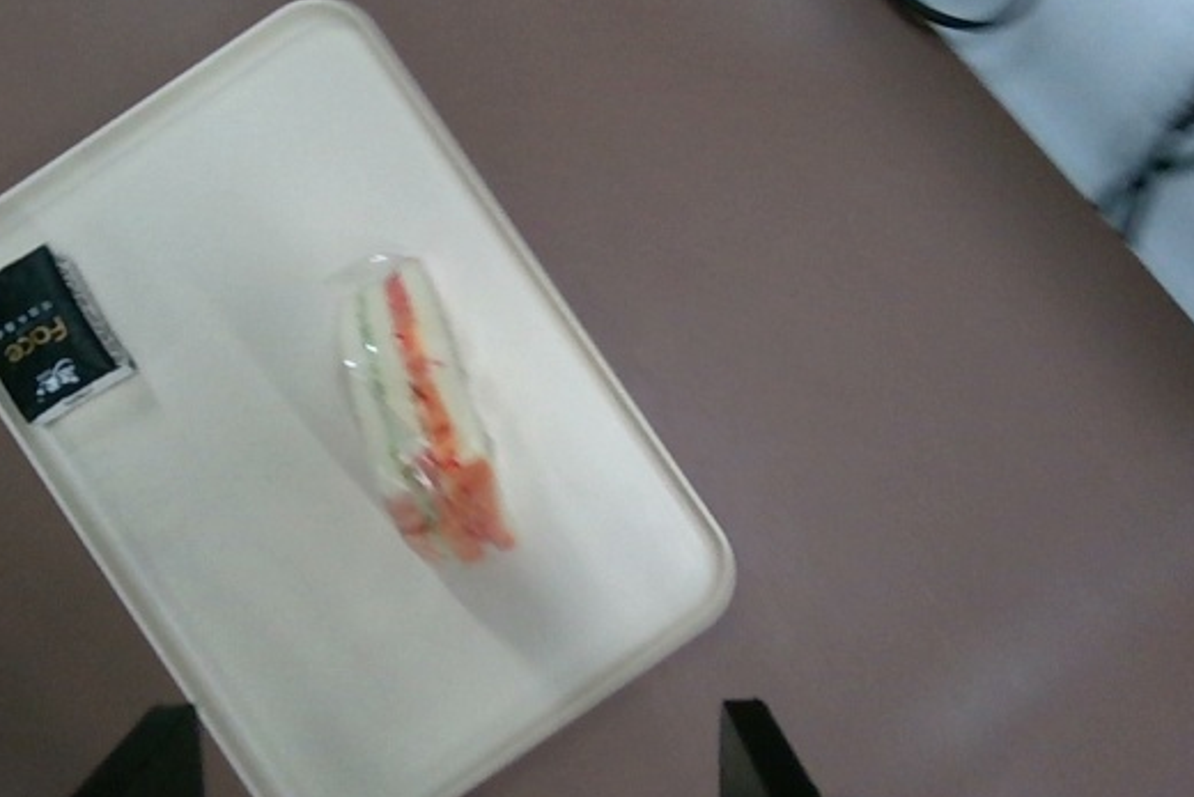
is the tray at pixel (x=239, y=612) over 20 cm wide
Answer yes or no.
Yes.
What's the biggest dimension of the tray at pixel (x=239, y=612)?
Maybe 38.8 cm.
